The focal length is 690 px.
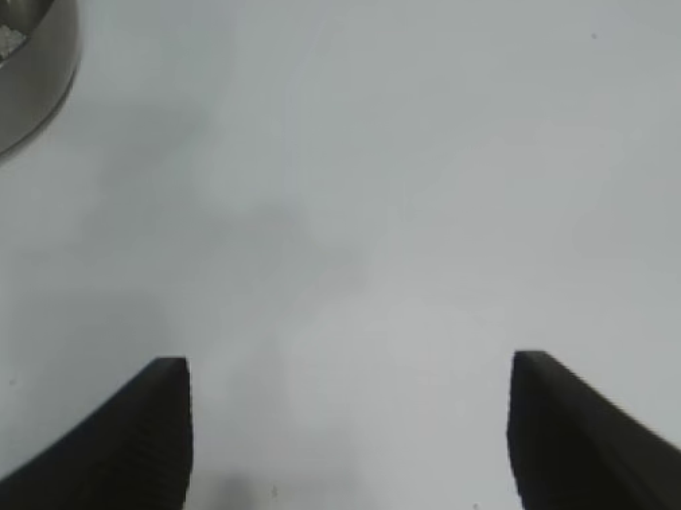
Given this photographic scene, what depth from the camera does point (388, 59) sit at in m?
0.391

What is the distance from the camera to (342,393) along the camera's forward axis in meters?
0.297

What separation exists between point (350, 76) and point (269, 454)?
0.689ft

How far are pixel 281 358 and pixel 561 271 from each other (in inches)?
5.42

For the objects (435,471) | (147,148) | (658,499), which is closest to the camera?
(658,499)

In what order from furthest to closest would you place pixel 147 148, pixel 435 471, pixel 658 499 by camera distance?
1. pixel 147 148
2. pixel 435 471
3. pixel 658 499

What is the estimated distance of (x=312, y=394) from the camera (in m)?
0.296

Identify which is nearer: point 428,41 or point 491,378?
point 491,378

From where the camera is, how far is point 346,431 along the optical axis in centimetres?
28.9

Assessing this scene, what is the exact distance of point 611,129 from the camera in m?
0.370

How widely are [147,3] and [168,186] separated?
0.134 metres

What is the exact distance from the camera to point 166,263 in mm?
324

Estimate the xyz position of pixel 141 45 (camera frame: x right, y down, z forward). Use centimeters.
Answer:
(-11.3, -12.0, 39.0)

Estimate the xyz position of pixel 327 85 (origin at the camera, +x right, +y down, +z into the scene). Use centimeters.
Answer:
(-0.7, -9.4, 38.0)

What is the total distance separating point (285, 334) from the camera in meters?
0.308

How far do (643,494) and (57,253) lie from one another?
29.8cm

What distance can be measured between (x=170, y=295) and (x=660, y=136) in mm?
266

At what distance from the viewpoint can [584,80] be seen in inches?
15.26

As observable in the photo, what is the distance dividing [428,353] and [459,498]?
0.198 ft

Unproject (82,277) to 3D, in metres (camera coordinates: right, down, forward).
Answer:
(-0.118, 0.010, 0.319)

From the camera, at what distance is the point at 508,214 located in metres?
0.343

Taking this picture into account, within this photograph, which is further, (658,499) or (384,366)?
(384,366)
